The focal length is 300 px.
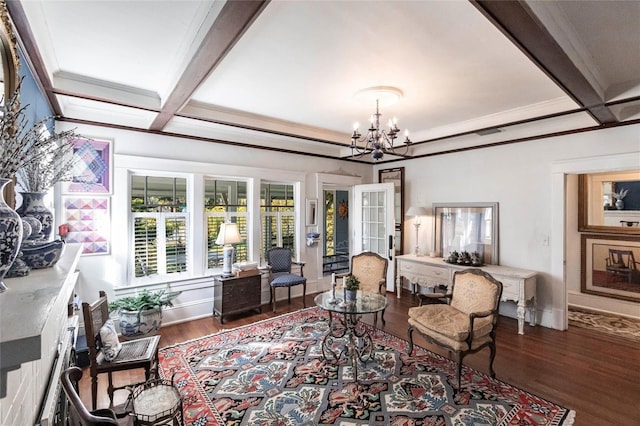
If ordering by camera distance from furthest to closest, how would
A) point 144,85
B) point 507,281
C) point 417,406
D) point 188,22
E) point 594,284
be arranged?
point 594,284 → point 507,281 → point 144,85 → point 417,406 → point 188,22

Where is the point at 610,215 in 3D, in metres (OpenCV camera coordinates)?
(4.49, 0.04, 4.59)

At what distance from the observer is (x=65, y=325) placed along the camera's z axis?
2.00 metres

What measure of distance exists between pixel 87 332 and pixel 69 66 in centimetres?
217

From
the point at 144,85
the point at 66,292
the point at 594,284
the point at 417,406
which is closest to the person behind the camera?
the point at 66,292

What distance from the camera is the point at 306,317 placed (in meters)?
4.21

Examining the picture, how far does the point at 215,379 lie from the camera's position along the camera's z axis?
2.73 m

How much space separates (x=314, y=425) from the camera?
2.16m

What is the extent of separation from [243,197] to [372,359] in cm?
304

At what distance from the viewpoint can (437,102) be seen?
11.0 feet

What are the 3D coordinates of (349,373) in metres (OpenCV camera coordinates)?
(0.28, 1.51, 2.80)

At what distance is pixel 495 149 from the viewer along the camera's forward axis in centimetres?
455

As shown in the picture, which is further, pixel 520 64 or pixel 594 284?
pixel 594 284

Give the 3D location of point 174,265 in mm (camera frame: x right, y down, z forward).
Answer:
(-2044, 737, 4168)

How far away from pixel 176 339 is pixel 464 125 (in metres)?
4.66

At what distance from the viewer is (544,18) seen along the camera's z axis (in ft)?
5.58

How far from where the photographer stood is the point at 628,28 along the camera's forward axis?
1.99m

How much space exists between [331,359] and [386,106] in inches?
111

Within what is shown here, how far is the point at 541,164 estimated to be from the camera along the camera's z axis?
161 inches

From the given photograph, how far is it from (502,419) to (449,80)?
2.83m

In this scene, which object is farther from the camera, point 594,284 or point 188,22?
point 594,284

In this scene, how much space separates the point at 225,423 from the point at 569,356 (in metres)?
3.50

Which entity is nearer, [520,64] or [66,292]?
[66,292]
